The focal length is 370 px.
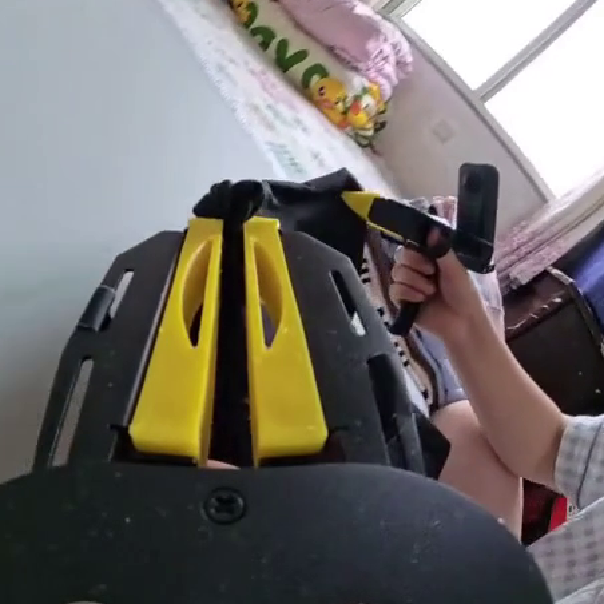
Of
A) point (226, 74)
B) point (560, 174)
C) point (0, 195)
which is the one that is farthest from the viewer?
point (560, 174)

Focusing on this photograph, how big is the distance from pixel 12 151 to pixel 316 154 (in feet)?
2.644

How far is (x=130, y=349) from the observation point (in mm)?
76

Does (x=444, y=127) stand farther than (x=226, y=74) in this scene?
Yes

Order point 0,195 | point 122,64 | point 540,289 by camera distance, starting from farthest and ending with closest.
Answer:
point 540,289
point 122,64
point 0,195

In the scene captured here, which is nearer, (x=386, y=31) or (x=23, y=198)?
(x=23, y=198)

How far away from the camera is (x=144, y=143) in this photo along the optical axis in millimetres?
366

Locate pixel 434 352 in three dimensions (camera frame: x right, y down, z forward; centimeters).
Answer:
(24.0, 9.6, 67.3)

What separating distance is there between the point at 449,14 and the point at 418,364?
2.358 m

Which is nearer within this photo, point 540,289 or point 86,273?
point 86,273

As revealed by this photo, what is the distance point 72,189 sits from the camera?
25.7cm

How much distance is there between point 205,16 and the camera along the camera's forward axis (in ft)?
3.118

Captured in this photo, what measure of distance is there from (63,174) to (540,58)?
8.280 ft

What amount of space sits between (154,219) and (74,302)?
129 millimetres

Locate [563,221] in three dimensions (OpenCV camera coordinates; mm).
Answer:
(1235, -296, 1522)

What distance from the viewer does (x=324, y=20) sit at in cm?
129.6

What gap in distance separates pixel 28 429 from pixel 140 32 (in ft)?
2.179

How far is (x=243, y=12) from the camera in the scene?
1370mm

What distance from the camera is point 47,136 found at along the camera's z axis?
254 millimetres

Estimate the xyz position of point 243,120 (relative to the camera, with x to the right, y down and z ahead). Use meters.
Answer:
(-0.105, -0.343, 0.650)

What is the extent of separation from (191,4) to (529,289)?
180.1 cm

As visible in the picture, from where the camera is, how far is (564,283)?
50.45 inches

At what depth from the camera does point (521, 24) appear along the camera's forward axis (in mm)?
1670
